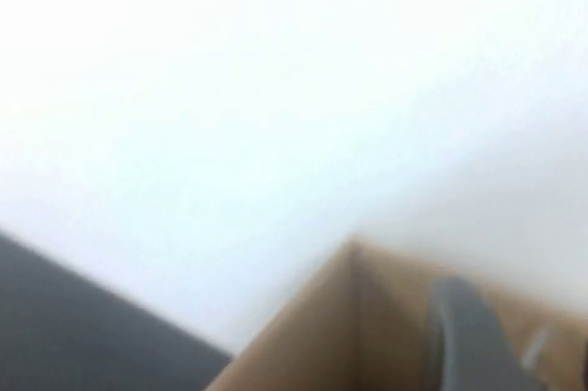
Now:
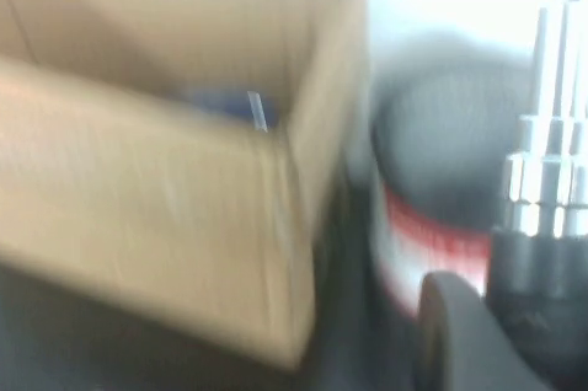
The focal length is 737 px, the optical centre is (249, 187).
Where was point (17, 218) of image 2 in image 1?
out of view
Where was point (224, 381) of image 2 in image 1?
out of view
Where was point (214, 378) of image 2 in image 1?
out of view
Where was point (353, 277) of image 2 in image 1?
out of view
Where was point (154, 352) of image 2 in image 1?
out of view
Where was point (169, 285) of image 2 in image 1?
out of view
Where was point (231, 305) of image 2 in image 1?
out of view
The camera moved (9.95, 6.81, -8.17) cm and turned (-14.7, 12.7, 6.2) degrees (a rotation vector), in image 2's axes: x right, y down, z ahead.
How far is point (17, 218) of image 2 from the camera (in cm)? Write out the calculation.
In image 1: out of view, so can't triangulate
Depth ~ 34.5 cm
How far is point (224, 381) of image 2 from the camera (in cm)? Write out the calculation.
In image 1: out of view, so can't triangulate
Depth ~ 34.8 cm
